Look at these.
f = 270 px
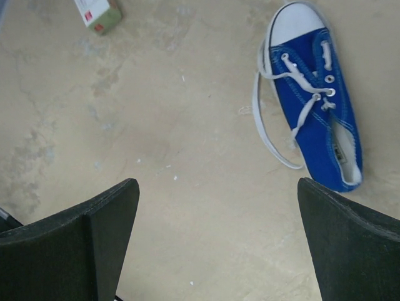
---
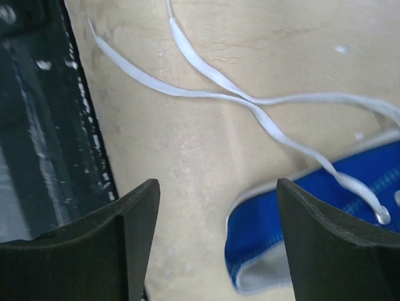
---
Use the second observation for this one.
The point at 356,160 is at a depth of 0.192m.
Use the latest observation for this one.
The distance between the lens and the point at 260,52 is 0.222m.
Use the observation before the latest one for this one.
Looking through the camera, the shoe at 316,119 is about 0.320m away.
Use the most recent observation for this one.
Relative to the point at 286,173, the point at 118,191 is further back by 0.045m.
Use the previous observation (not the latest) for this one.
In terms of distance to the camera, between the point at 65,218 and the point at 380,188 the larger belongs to the point at 380,188.
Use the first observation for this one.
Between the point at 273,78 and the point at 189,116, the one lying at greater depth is the point at 189,116.
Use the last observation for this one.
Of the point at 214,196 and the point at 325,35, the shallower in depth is the point at 325,35.
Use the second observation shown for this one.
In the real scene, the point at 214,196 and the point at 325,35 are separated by 0.166m, point to point.
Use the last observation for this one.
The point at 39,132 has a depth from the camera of 0.283m.
